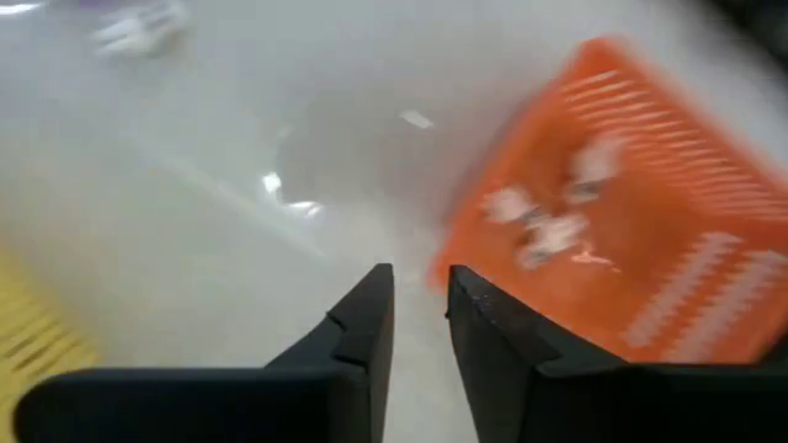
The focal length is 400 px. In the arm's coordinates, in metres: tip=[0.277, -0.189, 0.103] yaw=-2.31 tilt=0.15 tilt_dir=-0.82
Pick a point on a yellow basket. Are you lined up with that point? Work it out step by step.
Yellow basket: at (44, 350)
Spot straight below the gripper: (410, 212)
Error right in the image ≈ -0.175 m
Error up in the image ≈ -0.059 m
Image right, in the arm's axes = (cos(yaw), sin(yaw)) = (cos(-2.31), sin(-2.31)) = (-0.674, -0.739)
Image up, in the arm's axes = (-sin(yaw), cos(yaw)) = (0.739, -0.674)
Move = error right × image right + error up × image up = -0.175 × (-0.674, -0.739) + (-0.059) × (0.739, -0.674) = (0.074, 0.169) m
Target = tip + move = (0.277, -0.189) + (0.074, 0.169) = (0.351, -0.020) m
Distance to move = √(0.074² + 0.169²) = 0.184 m
Lined up (within 0.02 m)? 0.184 ≥ 0.02, so no
